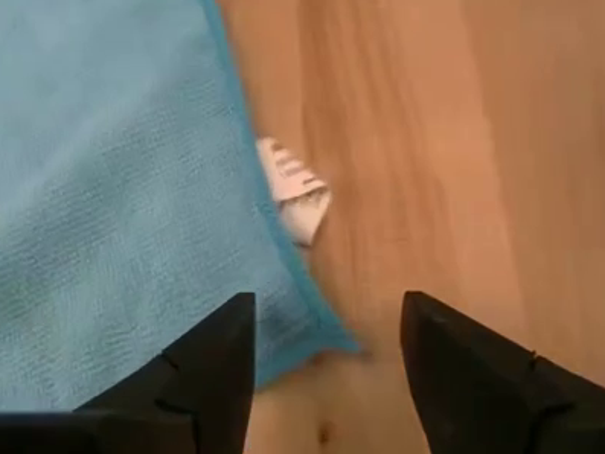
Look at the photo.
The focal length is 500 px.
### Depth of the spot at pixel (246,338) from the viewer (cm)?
8.7 cm

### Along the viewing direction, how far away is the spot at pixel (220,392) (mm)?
68 mm

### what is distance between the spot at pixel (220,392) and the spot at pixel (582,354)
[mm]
77 mm

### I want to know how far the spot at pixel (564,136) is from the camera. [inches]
4.7 in

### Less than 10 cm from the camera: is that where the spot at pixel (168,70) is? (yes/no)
no

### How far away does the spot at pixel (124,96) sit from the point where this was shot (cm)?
15.9 cm

